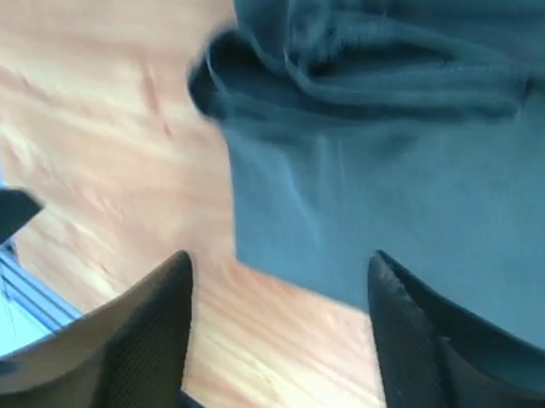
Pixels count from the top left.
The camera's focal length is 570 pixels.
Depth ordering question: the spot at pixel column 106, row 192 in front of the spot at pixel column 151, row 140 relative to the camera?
No

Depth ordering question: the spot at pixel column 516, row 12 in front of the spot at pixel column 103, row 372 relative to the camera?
No

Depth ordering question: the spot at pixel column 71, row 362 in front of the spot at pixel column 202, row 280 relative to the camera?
Yes

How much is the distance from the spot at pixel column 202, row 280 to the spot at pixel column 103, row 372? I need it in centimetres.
37.8 centimetres

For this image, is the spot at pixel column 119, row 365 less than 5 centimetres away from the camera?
No

